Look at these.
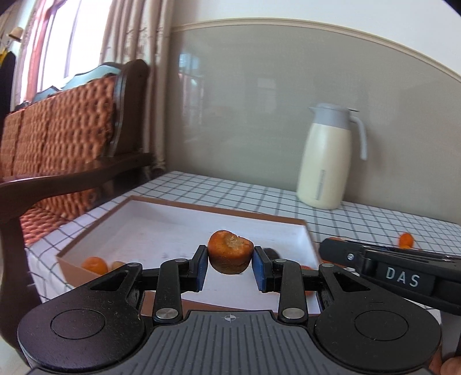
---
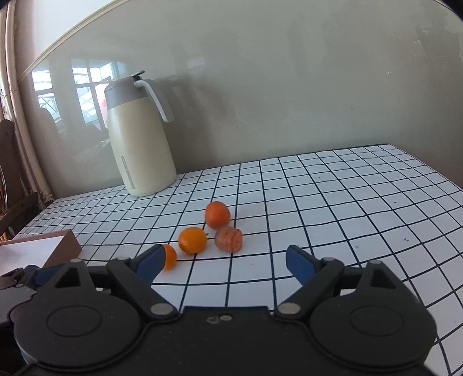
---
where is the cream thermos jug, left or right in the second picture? left
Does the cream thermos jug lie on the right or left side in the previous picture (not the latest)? right
